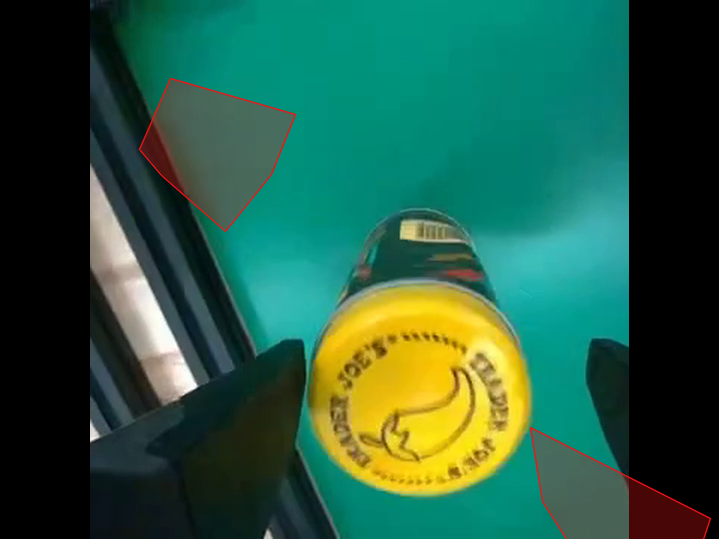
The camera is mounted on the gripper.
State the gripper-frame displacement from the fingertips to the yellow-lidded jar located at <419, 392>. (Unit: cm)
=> It needs 0.7 cm left, 0.3 cm down and 0.9 cm back.
